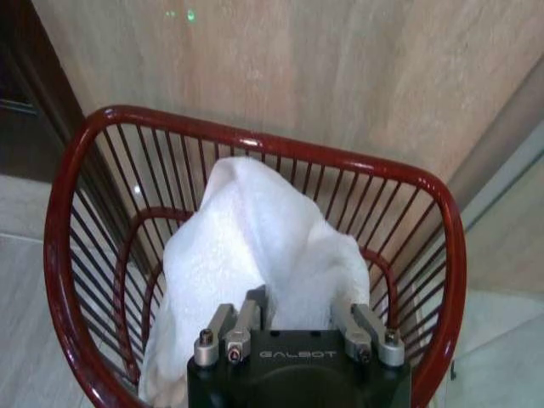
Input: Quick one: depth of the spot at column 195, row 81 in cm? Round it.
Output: 30
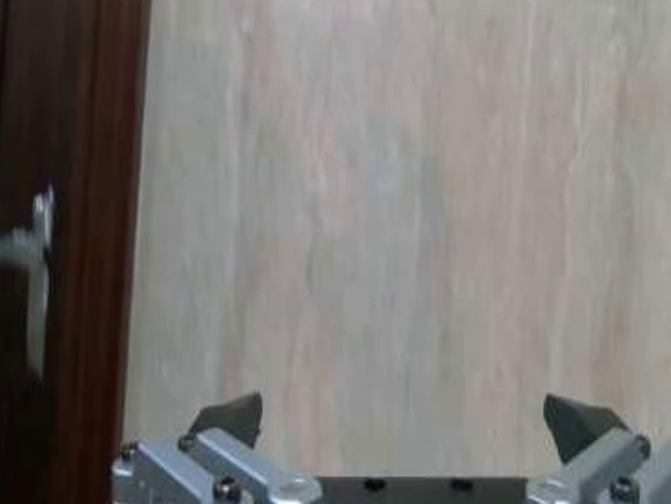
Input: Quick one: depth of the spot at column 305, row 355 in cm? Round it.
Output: 52
